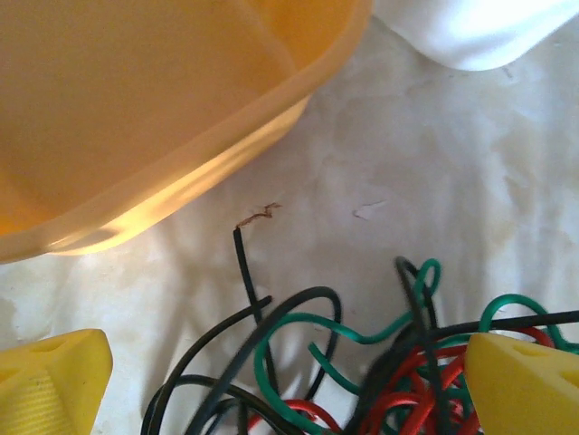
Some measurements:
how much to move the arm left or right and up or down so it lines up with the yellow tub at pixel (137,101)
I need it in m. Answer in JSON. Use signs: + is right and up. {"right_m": -0.065, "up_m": 0.051}
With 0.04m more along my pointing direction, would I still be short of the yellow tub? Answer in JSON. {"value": true}
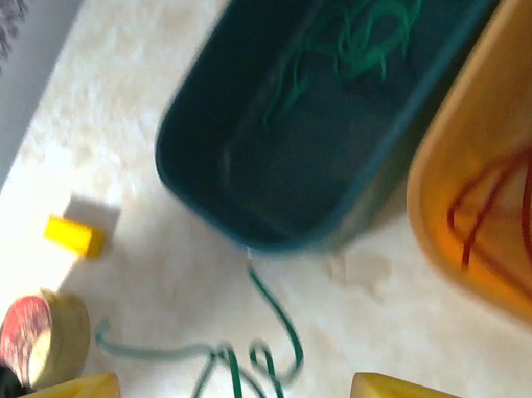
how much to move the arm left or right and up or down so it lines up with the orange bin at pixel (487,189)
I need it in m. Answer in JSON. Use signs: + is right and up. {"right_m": 0.136, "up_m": 0.001}
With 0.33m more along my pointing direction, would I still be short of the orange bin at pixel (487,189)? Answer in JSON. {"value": false}
